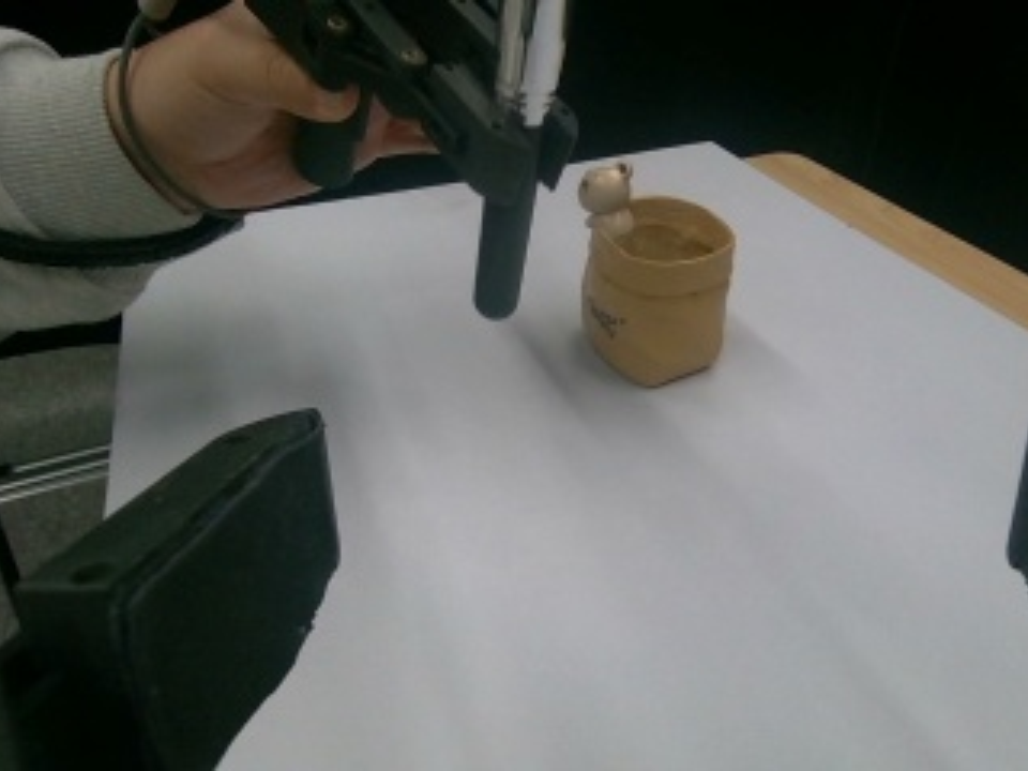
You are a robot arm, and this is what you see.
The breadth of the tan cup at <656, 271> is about 2.9 inches.
